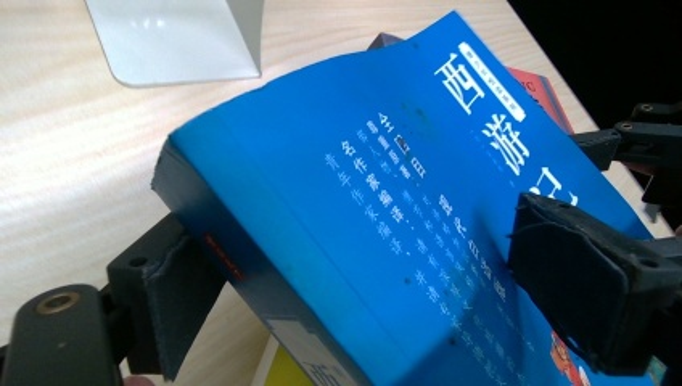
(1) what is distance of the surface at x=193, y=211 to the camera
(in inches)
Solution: Depth: 2.8 in.
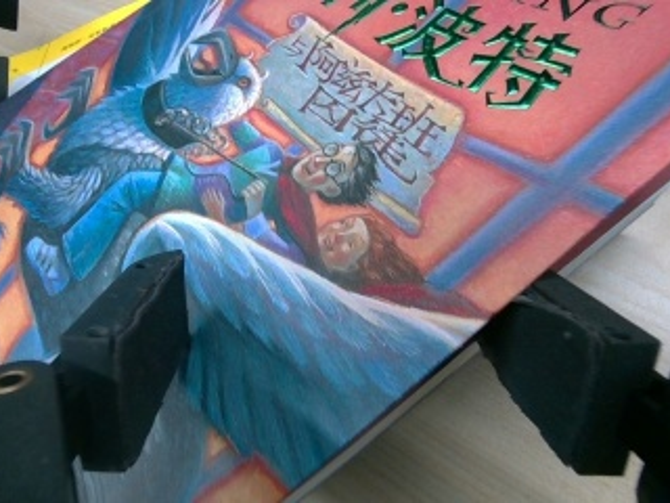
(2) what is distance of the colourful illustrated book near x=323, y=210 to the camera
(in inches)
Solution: Depth: 3.8 in.
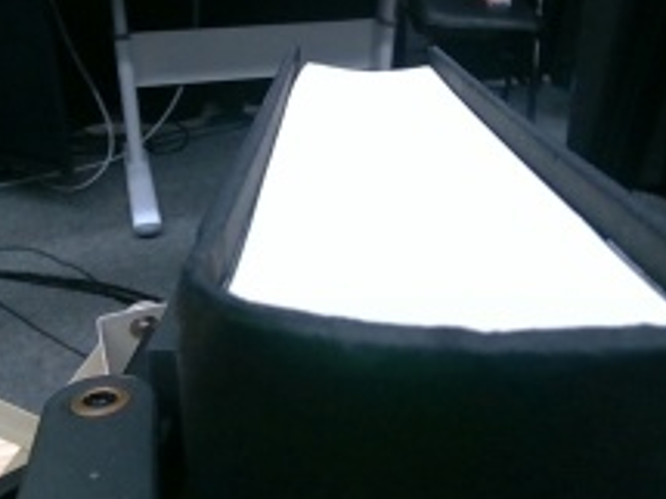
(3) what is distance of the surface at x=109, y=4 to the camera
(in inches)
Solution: Depth: 68.8 in.
